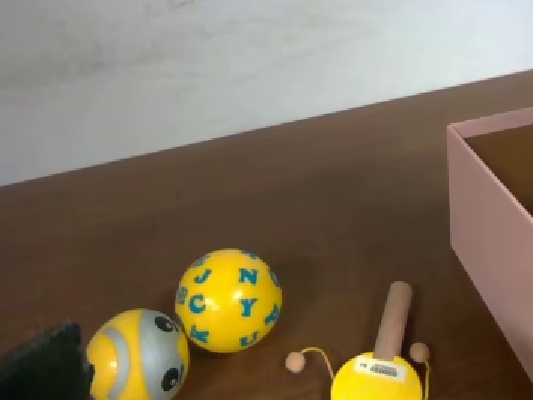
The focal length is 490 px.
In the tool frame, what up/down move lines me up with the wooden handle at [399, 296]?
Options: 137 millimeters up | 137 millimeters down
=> 137 millimeters down
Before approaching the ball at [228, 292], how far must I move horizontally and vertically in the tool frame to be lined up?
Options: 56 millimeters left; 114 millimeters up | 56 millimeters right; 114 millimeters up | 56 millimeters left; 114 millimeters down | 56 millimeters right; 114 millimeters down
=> 56 millimeters left; 114 millimeters down
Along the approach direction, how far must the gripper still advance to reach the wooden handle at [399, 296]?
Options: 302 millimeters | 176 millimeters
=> 176 millimeters
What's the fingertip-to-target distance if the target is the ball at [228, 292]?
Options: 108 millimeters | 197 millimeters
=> 197 millimeters
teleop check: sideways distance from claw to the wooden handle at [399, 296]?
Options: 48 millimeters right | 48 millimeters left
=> 48 millimeters right
